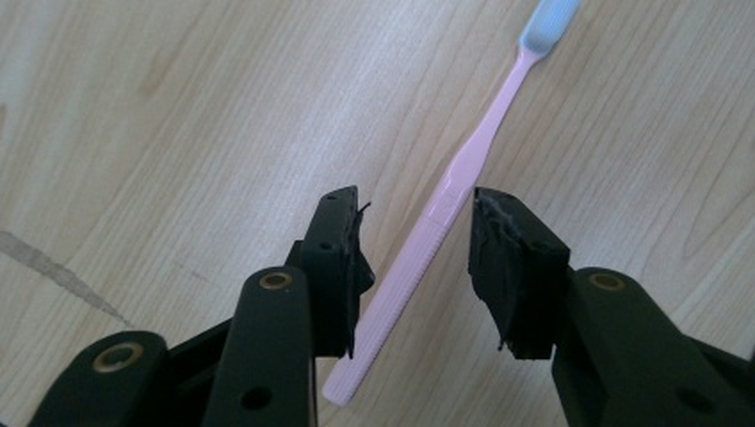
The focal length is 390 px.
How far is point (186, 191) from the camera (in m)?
0.16
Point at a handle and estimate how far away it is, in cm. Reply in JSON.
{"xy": [419, 253], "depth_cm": 15.4}
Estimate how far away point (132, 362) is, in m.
0.06
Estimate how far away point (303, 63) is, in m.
0.15
